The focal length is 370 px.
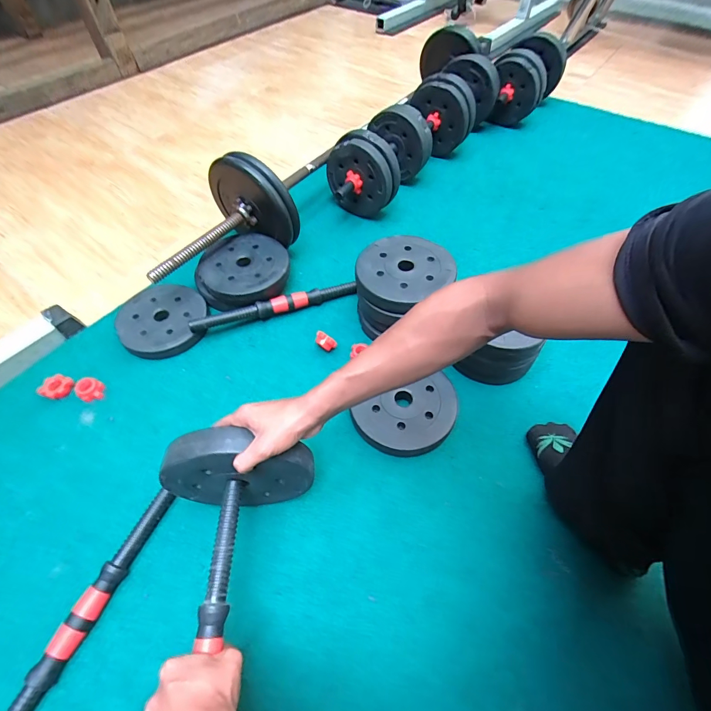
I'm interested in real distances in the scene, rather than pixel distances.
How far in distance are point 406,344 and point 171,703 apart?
1.304 ft

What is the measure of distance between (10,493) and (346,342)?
596 mm

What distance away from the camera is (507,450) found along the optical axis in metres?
0.63

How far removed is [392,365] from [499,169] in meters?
0.98

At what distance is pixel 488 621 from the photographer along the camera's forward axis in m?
0.49

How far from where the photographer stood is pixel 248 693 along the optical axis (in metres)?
0.45

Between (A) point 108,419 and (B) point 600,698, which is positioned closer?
(B) point 600,698

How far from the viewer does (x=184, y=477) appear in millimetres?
467

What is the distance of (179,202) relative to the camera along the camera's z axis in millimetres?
1013

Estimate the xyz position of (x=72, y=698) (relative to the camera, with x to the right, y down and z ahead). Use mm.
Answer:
(-339, 411, 448)

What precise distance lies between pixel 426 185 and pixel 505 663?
103.0 centimetres

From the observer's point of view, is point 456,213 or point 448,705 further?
point 456,213

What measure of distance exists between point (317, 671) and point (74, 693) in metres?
0.29

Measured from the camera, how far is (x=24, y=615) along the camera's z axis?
1.628 ft

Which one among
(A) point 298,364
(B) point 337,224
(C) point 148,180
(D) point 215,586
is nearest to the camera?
(D) point 215,586

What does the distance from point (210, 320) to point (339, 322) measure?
0.833ft

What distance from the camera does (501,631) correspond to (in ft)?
1.59

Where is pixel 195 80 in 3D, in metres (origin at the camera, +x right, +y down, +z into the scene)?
(-0.602, -1.035, 1.409)

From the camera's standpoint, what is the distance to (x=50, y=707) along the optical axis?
442mm

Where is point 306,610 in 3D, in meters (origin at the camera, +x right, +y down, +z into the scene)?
(-0.065, 0.339, 0.498)

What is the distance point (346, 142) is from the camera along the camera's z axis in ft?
2.80

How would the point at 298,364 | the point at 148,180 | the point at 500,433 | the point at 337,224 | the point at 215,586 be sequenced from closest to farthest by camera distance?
the point at 215,586
the point at 500,433
the point at 298,364
the point at 337,224
the point at 148,180

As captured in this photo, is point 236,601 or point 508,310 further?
point 236,601
